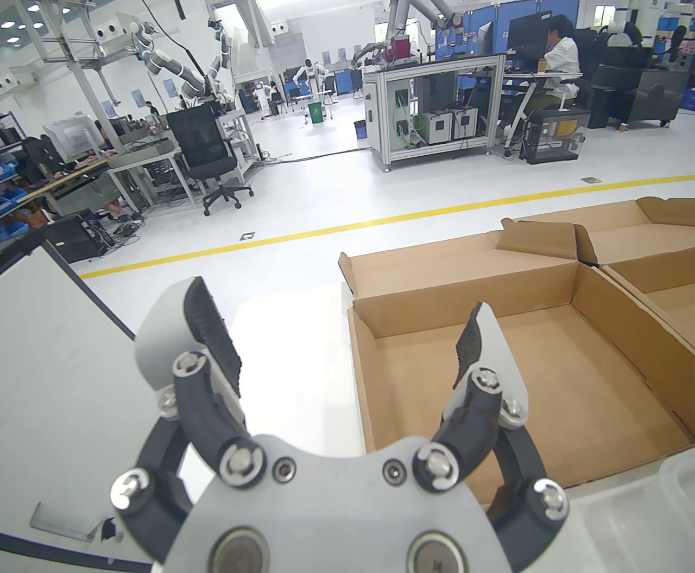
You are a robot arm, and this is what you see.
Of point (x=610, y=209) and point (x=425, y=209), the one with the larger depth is point (x=425, y=209).
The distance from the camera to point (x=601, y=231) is 0.48 m.
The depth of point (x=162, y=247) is 2.54 m.
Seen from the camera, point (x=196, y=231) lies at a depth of 2.66 m.
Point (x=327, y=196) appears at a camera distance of 2.71 m.
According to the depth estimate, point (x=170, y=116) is 2.61 m from the camera.
